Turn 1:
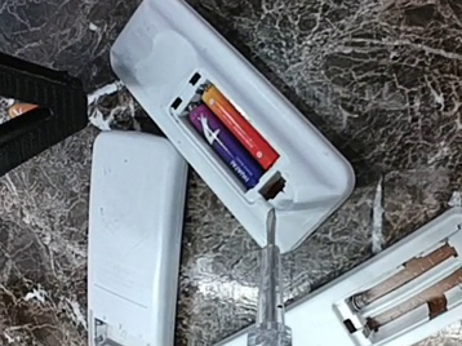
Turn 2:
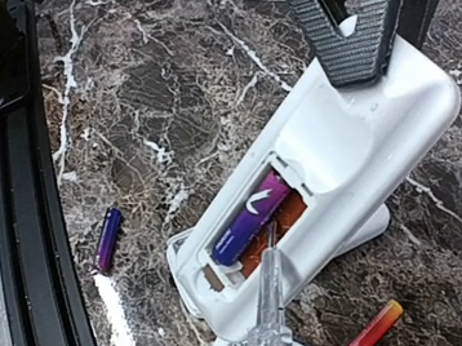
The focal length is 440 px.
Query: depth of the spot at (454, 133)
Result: Estimated at 29.8 cm.
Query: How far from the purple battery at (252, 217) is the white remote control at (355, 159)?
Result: Estimated: 4.1 cm.
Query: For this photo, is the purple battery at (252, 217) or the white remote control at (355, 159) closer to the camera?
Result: The white remote control is nearer the lens.
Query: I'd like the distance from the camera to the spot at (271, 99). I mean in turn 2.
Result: It's about 34.0 cm away.
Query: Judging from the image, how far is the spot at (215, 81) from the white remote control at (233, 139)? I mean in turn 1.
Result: Roughly 2.5 cm.
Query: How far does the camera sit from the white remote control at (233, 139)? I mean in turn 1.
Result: 17.8 cm, roughly.
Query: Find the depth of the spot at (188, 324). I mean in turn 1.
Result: The spot at (188, 324) sits about 21.9 cm away.
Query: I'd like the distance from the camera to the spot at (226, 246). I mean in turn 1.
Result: Depth: 20.4 cm.
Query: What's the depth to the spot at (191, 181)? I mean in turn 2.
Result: 30.7 cm from the camera.
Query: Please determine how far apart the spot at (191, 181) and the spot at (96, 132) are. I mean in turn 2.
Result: It's about 10.0 cm.
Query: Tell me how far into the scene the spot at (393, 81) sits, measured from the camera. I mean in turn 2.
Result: Somewhere near 12.1 cm.
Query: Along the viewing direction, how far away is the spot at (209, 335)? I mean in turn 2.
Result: 24.4 cm.
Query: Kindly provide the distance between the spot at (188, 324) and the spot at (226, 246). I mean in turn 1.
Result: Looks like 5.1 cm.
